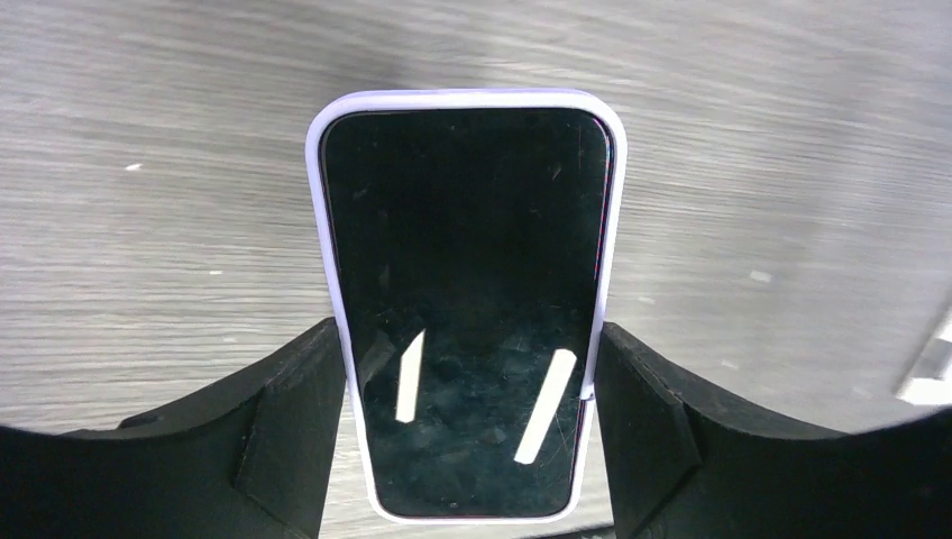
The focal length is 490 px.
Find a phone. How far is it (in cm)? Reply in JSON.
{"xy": [467, 179], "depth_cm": 11.3}
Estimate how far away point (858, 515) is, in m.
0.048
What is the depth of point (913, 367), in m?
0.386
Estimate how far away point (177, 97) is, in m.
0.161
